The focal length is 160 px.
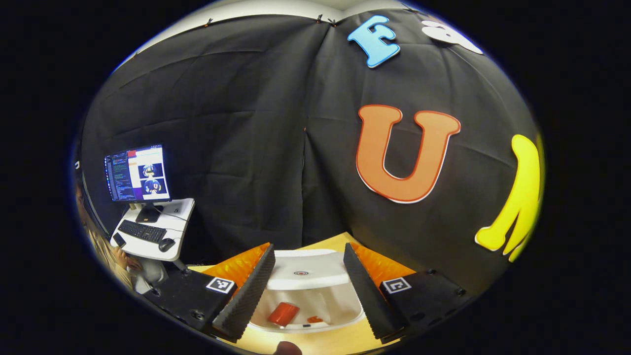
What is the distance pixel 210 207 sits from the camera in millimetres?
764

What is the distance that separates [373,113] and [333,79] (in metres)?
0.268

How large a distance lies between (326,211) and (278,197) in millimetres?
253

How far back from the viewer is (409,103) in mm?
318

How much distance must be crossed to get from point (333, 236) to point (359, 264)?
2.028ft

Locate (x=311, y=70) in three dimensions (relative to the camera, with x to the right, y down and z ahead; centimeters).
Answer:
(-1.6, -56.2, 54.5)

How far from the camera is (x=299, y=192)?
0.782 metres

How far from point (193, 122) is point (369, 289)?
85.0cm

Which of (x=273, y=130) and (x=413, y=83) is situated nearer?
(x=413, y=83)

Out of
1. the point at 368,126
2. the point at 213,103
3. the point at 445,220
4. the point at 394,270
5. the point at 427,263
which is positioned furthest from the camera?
the point at 213,103

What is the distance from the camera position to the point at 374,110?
0.419 metres

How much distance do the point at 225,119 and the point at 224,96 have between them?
0.410 feet

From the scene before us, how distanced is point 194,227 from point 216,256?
37.7 cm

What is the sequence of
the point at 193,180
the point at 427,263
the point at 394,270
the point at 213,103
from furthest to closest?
the point at 193,180 > the point at 213,103 > the point at 427,263 > the point at 394,270

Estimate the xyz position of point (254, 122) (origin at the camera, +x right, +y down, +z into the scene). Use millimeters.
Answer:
(-266, -294, 610)

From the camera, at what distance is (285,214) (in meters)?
0.834

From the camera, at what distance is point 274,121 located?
2.061 feet

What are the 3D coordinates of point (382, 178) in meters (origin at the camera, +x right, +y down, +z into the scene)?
(0.194, -0.008, 0.424)

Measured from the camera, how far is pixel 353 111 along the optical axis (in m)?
0.488

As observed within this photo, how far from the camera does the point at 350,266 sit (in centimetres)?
11.8

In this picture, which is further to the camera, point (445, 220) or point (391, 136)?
point (391, 136)

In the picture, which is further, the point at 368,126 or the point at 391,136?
the point at 368,126

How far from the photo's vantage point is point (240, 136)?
630mm
